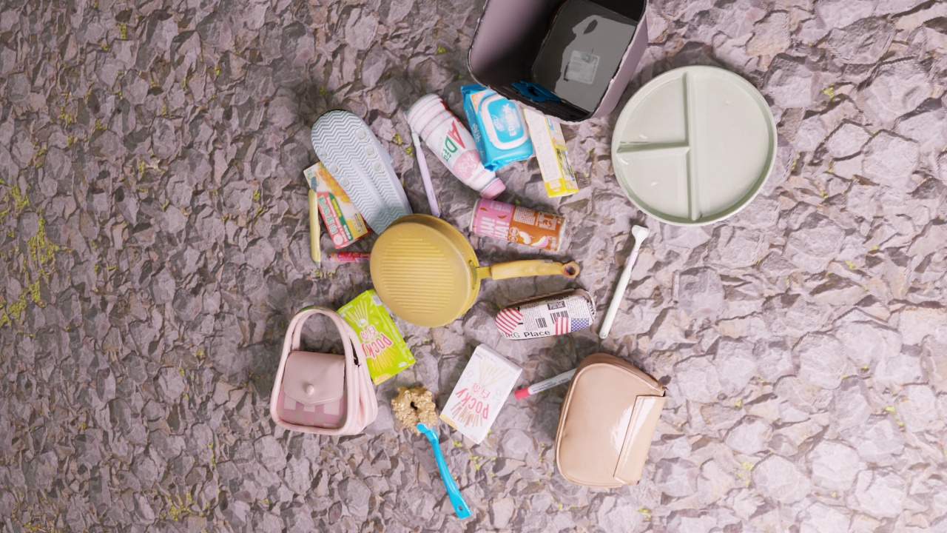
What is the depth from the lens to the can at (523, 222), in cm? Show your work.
Opposite edges: (472, 214), (563, 235)
Actual size across the line of sight ≈ 14.8 cm
Apparent size = √((563 - 472)² + (235 - 214)²) = 93 px
Focal length ≈ 680 px
Distance = focal length · actual size / apparent size = 680 · 14.8 / 93 = 108.2 cm
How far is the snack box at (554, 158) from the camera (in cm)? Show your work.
Opposite edges: (538, 112), (563, 196)
Actual size across the line of sight ≈ 13.3 cm
Apparent size = √((563 - 538)² + (196 - 112)²) = 88 px
Distance = focal length · actual size / apparent size = 680 · 13.3 / 88 = 102.8 cm
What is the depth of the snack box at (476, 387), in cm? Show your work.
Opposite edges: (501, 355), (459, 431)
Actual size across the line of sight ≈ 15.0 cm
Apparent size = √((501 - 459)² + (431 - 355)²) = 87 px
Distance = focal length · actual size / apparent size = 680 · 15.0 / 87 = 117.2 cm
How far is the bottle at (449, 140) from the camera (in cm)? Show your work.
Opposite edges: (415, 101), (497, 196)
Actual size across the line of sight ≈ 20.4 cm
Apparent size = √((497 - 415)² + (196 - 101)²) = 125 px
Distance = focal length · actual size / apparent size = 680 · 20.4 / 125 = 111.0 cm
